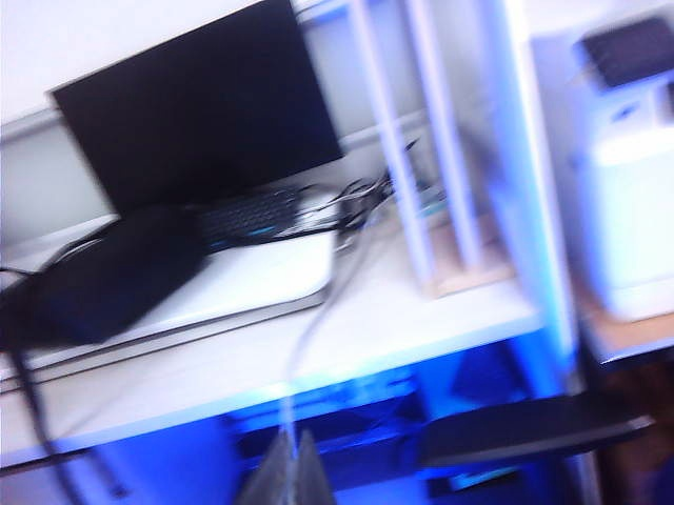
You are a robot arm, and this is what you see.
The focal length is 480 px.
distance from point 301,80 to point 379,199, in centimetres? 28.9 centimetres
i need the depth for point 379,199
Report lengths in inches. 40.5 inches
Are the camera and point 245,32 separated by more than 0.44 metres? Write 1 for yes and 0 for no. 1
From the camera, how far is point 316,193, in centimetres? 112.4 centimetres
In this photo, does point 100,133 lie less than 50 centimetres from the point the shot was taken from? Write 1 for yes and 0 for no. 0
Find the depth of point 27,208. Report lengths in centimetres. 122.1 centimetres
